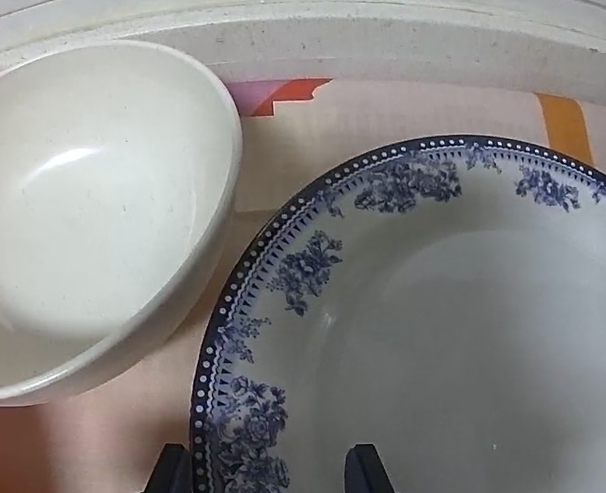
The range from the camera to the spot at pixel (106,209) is 0.168 m.
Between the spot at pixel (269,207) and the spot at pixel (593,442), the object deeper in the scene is the spot at pixel (269,207).
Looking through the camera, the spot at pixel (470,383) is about 0.135 m away.
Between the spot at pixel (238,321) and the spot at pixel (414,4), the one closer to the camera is the spot at pixel (238,321).
